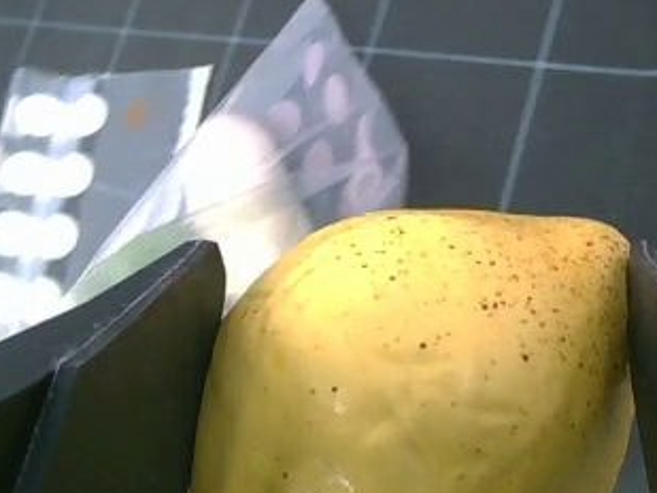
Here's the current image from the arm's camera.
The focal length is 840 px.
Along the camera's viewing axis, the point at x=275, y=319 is twelve centimetres out.
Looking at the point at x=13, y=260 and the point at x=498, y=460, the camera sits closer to the point at x=498, y=460.
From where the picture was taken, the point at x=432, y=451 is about eleven centimetres away.
